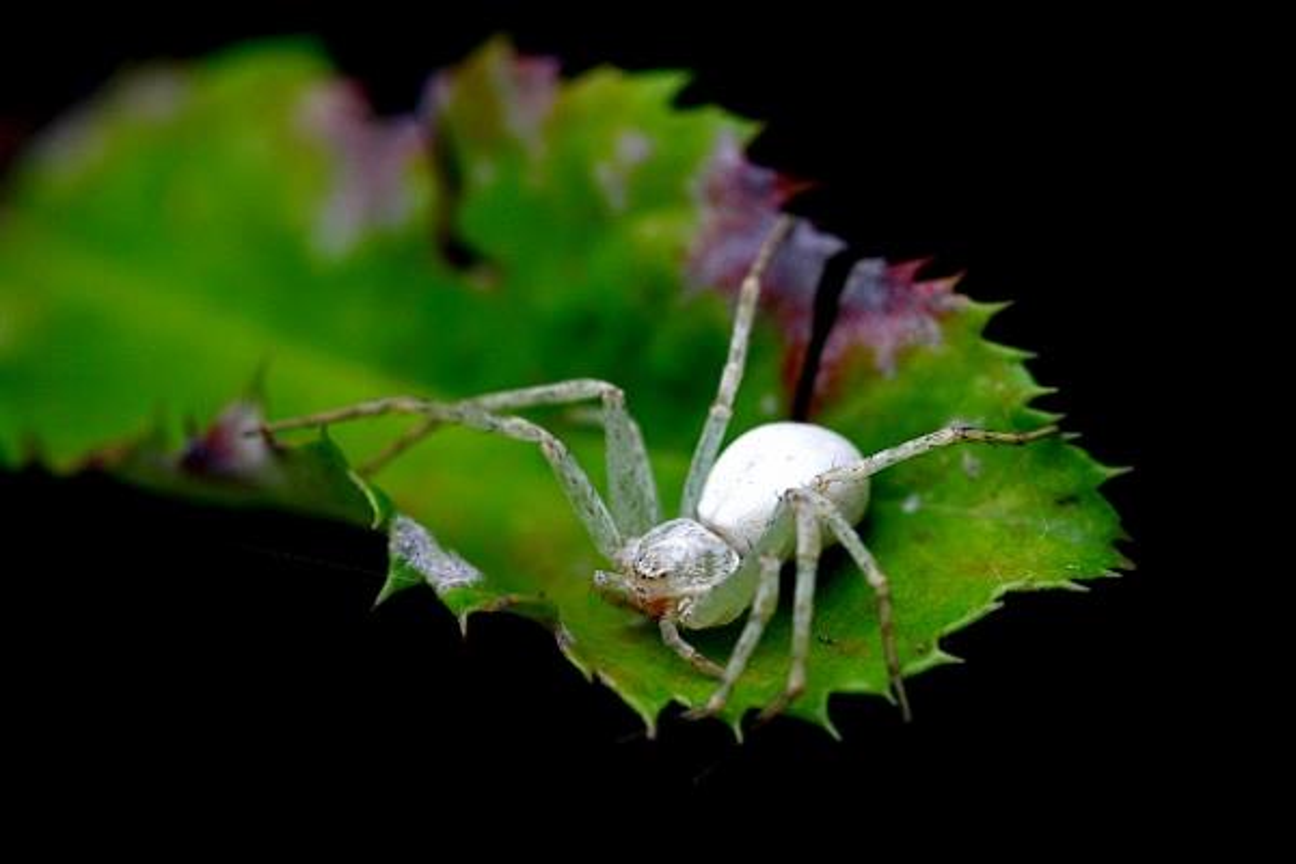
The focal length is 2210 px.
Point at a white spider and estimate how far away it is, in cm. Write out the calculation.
Position in the image: (718, 502)
Edges: (271, 424), (886, 579)
Span in the image = √((886 - 271)² + (579 - 424)²) = 634 px
Actual span ≈ 1.5 cm
Depth = focal length · actual span / span in the image = 2210 · 1.5 / 634 = 5.2 cm
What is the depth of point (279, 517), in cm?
5.6
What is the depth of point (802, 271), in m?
0.055
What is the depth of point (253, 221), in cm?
6.8
